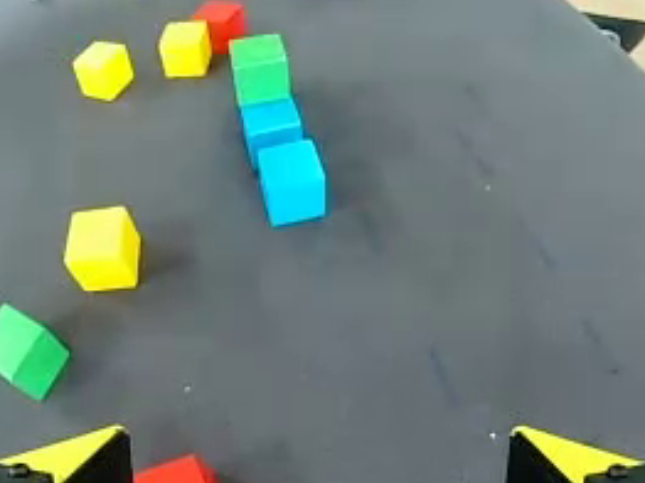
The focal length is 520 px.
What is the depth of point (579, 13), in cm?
43.2
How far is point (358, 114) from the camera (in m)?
0.329
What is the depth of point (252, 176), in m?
0.298
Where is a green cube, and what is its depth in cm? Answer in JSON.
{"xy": [13, 346], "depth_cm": 19.8}
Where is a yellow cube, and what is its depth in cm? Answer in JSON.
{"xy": [102, 245], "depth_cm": 23.1}
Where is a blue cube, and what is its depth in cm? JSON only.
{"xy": [291, 173], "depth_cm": 25.8}
